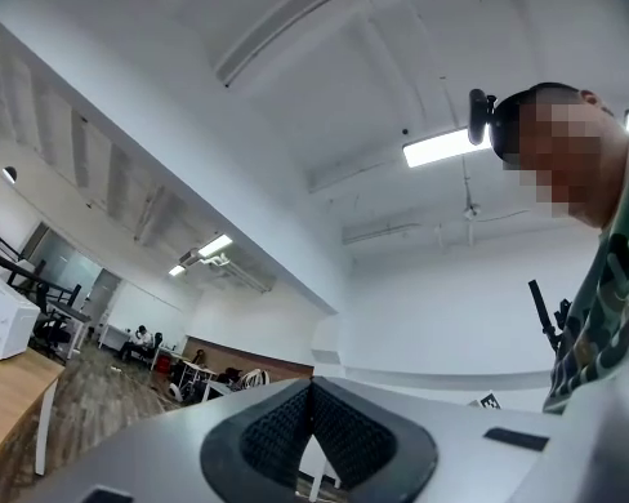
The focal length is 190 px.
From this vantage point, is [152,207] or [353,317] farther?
[152,207]

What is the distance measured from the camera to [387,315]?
227.4 cm

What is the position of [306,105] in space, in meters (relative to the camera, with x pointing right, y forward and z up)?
(-0.076, 1.838, 1.527)

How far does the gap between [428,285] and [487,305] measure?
0.72 meters

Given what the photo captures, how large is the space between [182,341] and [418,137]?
753.7 centimetres

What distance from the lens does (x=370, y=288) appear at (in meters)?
2.64

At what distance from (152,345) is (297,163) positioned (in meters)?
5.99

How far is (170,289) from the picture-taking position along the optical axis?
5.43 metres

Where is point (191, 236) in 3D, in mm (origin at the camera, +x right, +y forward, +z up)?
(-2860, 4144, 415)

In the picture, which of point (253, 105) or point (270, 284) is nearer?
point (253, 105)

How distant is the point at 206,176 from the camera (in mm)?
1378

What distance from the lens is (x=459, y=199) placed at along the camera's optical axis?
208.8cm

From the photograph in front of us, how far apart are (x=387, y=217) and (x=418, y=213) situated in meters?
0.41

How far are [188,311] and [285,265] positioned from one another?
5.80 m

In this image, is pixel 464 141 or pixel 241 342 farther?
pixel 241 342

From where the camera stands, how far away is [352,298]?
8.860 feet

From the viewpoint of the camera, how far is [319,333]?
95.96 inches

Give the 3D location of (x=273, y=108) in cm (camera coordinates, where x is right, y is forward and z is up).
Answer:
(-42.2, 191.7, 156.4)

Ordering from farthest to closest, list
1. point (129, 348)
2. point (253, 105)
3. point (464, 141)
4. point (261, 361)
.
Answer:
1. point (129, 348)
2. point (261, 361)
3. point (253, 105)
4. point (464, 141)

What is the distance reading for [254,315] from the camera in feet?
12.91

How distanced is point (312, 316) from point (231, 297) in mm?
2826

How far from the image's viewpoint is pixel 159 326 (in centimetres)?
475.2

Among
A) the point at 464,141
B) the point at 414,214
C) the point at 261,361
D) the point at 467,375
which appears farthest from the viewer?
the point at 261,361
